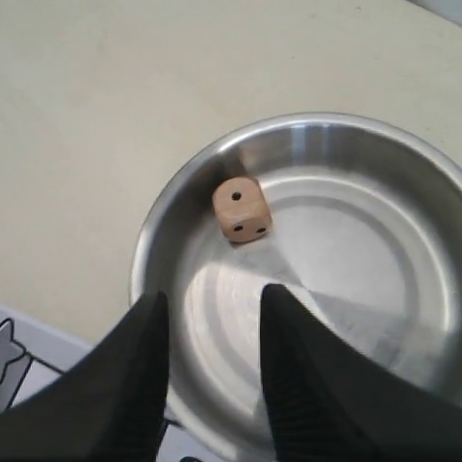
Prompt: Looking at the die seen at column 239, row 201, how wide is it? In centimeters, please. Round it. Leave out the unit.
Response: 3

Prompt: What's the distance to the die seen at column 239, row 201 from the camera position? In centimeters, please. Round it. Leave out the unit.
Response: 27

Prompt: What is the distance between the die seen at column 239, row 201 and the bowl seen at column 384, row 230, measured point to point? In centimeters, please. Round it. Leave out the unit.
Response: 9

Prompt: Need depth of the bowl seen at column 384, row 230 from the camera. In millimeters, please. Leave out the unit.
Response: 274

